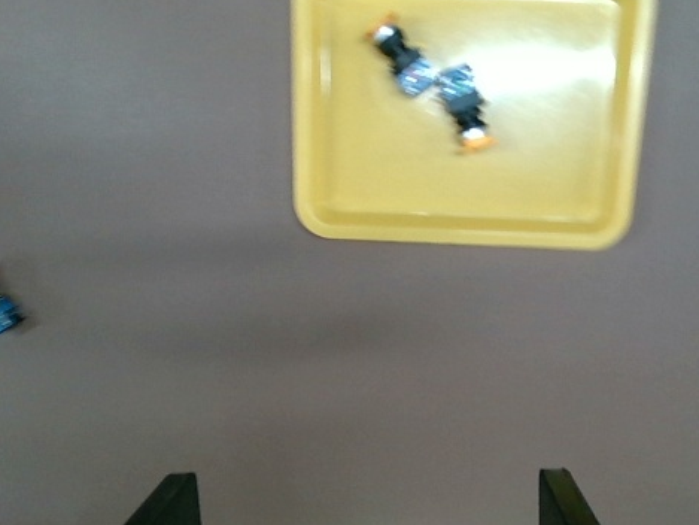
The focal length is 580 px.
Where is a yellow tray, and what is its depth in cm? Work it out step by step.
Location: (550, 33)
Edge pixels: (293, 98), (645, 106)
Size in the image = √((645 - 293)² + (106 - 98)²) = 352 px
True size ≈ 33.5 cm
Distance = focal length × true size / size in the image = 580 × 33.5 / 352 = 55.2 cm
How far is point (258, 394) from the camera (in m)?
0.659
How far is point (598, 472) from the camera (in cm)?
65.5
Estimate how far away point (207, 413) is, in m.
0.668
